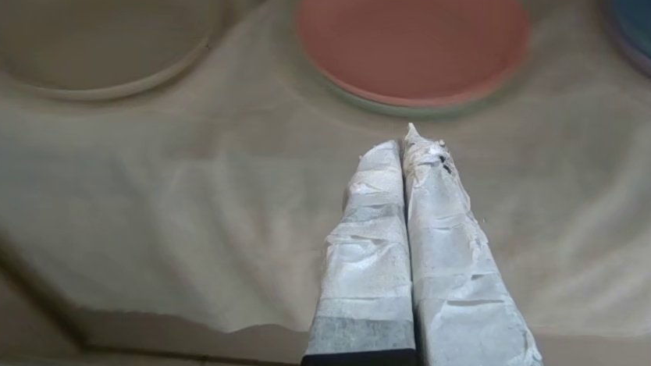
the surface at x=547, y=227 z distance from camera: 0.383m.
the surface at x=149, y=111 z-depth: 0.403m.
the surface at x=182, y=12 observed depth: 0.468m.
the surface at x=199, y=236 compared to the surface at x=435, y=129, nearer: The surface at x=435, y=129.
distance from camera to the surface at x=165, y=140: 0.397m.
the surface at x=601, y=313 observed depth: 0.444m.
